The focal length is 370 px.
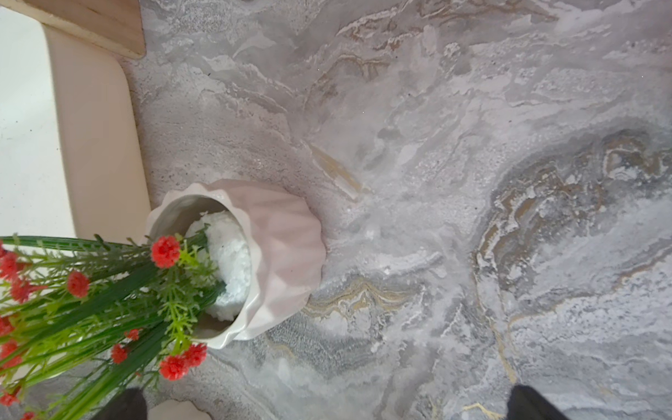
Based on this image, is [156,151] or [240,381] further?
[156,151]

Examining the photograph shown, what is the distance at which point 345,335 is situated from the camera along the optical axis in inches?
10.11

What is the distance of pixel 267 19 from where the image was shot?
274mm

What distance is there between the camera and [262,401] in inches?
11.05

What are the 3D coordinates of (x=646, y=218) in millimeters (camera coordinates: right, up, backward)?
(160, -4, -198)

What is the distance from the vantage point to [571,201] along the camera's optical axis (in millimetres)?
209

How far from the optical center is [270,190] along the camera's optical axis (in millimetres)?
234

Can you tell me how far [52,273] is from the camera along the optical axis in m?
0.145

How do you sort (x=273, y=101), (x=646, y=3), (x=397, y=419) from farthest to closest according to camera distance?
(x=273, y=101) → (x=397, y=419) → (x=646, y=3)

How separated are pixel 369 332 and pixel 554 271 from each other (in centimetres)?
11.5

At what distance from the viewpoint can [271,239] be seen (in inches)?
8.00

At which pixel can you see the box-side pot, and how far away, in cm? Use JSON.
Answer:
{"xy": [280, 246], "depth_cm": 20.6}

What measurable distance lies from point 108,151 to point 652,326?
1.184ft

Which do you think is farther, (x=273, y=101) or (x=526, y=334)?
(x=273, y=101)

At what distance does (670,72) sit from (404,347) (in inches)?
7.87

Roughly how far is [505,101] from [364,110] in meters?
0.085

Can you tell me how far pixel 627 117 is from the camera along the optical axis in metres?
0.200

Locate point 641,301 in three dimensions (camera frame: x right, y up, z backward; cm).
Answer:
(15.7, -4.3, -20.0)
